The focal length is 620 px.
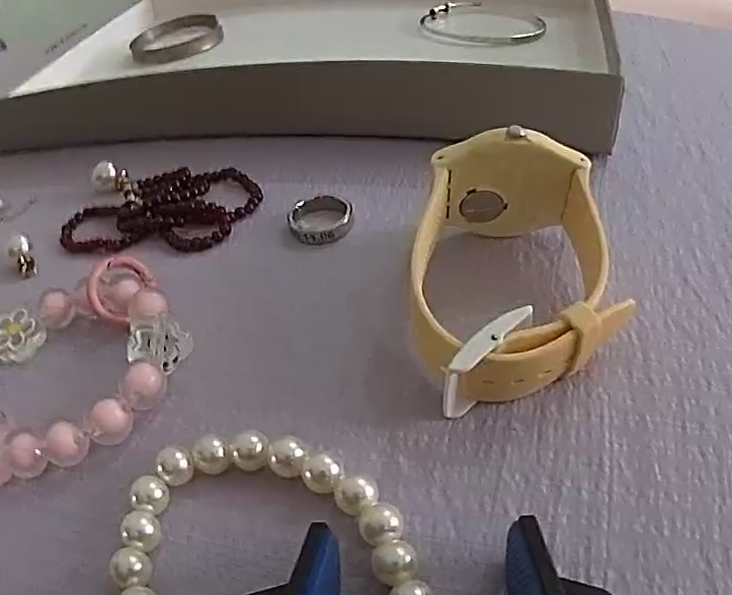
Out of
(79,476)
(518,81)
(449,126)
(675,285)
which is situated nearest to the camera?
(79,476)

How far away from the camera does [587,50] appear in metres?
0.298

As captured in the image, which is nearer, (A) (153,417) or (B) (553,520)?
(B) (553,520)

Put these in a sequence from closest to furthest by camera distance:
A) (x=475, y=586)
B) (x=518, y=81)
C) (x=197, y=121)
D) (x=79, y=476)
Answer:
1. (x=475, y=586)
2. (x=79, y=476)
3. (x=518, y=81)
4. (x=197, y=121)

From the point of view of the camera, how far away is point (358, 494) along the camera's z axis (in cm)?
12.8

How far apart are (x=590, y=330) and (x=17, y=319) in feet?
0.564

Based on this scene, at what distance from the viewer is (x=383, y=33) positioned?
1.116 feet

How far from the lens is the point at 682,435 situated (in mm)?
135

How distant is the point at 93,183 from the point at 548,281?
0.639 ft

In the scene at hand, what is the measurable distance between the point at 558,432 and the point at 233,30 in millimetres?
340

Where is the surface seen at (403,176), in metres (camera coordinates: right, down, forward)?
(0.013, -0.044, 0.226)

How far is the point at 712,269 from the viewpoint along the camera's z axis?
0.177 meters

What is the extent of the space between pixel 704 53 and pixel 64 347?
36.4 cm

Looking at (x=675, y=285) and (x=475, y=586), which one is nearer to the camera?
(x=475, y=586)

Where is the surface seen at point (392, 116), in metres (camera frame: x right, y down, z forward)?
(0.009, -0.071, 0.238)

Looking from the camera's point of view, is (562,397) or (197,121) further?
(197,121)

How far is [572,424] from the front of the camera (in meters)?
0.142

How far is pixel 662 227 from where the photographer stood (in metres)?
0.194

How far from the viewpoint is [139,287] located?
0.606 feet

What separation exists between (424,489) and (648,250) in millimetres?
110

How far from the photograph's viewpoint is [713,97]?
0.882ft

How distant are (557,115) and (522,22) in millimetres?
160

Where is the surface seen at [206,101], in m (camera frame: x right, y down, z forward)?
(-0.068, -0.084, 0.252)
